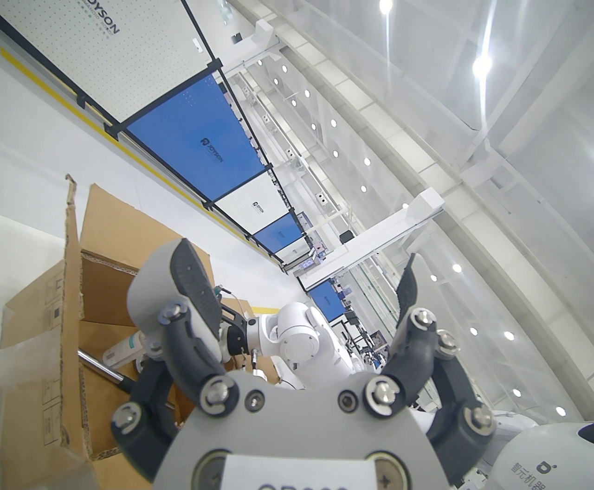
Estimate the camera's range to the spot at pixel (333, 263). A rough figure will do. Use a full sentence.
The distance from the camera to the spot at pixel (333, 263) is 6.2 m.

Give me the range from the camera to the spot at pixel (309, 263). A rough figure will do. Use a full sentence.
The spot at pixel (309, 263) has a depth from the camera of 6.5 m.

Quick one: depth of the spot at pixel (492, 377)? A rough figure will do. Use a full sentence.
The range from the camera to the spot at pixel (492, 377) is 5.8 m.

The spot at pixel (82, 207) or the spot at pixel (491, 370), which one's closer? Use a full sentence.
Comparing the spot at pixel (491, 370) with the spot at pixel (82, 207), the nearer to the camera is the spot at pixel (82, 207).

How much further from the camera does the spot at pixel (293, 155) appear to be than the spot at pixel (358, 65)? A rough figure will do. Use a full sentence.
Relative to the spot at pixel (358, 65), the spot at pixel (293, 155) is further back by 2.0 m.

